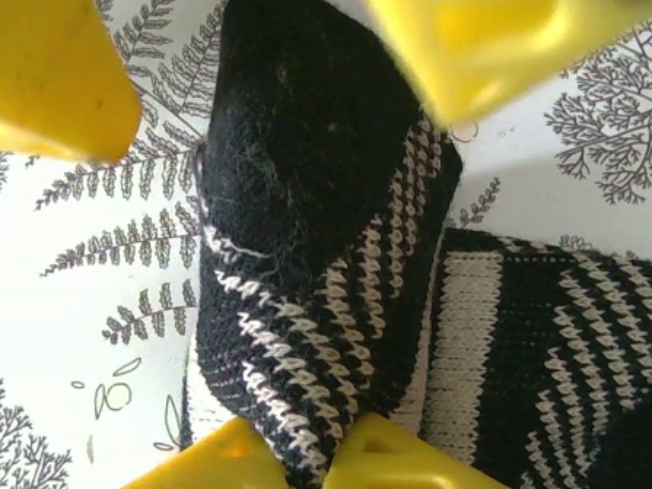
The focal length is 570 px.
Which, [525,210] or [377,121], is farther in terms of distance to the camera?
[525,210]

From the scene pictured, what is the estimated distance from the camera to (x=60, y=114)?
90 millimetres

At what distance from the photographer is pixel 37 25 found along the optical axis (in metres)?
0.086

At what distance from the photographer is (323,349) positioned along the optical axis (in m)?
0.083

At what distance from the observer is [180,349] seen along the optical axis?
12.9cm

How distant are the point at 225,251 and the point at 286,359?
0.019 m

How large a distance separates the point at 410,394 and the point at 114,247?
0.079 meters

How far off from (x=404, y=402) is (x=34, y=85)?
79mm

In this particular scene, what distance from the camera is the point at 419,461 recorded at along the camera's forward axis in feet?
0.250

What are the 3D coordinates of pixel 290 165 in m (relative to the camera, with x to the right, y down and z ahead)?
(-0.005, -0.012, 0.085)

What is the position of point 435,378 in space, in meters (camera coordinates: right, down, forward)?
(0.022, 0.027, 0.117)

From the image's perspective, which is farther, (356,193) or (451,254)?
(451,254)

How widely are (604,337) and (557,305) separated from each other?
11 mm

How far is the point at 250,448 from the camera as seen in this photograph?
3.15 inches

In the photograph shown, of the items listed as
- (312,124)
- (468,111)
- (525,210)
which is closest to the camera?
(468,111)

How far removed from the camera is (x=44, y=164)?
0.467 feet

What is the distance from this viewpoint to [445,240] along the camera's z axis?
0.130 metres

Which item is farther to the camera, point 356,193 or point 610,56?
point 610,56

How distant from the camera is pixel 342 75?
9.0cm

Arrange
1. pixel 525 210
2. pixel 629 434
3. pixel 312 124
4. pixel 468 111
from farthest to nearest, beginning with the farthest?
pixel 525 210 > pixel 629 434 > pixel 312 124 > pixel 468 111

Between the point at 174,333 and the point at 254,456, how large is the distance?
0.058 metres

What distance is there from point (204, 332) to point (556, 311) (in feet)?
0.236

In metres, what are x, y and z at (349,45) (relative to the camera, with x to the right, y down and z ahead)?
(0.004, -0.032, 0.092)
